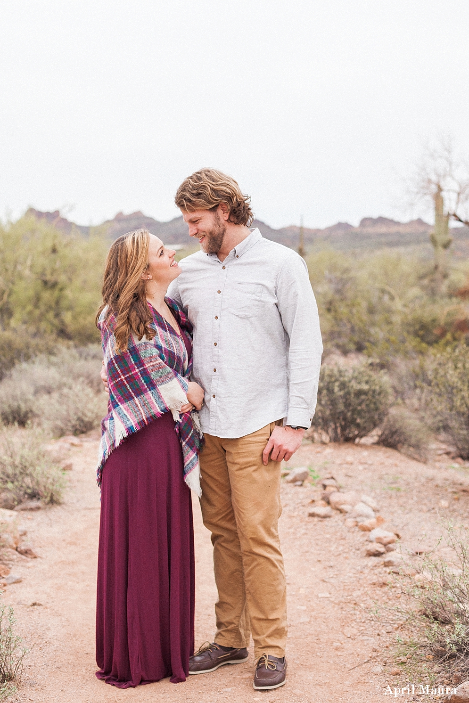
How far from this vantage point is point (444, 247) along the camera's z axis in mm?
19156

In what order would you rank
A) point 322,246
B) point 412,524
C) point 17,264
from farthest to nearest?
point 322,246 > point 17,264 > point 412,524

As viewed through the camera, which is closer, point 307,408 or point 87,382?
point 307,408

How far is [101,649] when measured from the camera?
2.83 m

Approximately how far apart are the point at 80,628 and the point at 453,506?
329 centimetres

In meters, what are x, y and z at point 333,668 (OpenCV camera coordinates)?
(0.46, 1.46, 2.86)

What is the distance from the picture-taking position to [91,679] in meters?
2.80

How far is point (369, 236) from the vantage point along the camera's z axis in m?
53.3

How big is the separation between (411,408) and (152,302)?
6413 mm

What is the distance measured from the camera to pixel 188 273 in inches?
117

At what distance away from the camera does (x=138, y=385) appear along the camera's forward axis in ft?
8.84

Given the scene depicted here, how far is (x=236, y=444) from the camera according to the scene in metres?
2.77

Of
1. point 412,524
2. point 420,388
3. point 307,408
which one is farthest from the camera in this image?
point 420,388

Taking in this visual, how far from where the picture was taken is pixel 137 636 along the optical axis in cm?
269

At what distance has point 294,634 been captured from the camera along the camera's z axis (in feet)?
10.8

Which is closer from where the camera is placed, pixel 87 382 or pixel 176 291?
pixel 176 291

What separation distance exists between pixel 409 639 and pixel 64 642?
1.73 metres

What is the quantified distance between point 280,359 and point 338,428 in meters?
4.72

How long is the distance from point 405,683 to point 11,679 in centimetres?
168

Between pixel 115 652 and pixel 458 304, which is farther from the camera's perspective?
pixel 458 304

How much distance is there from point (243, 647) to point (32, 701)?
99 centimetres

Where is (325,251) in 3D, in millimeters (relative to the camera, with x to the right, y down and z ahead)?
(3408, -3753, 23312)

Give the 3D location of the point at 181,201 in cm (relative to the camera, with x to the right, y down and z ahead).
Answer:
(-24, -67, 279)
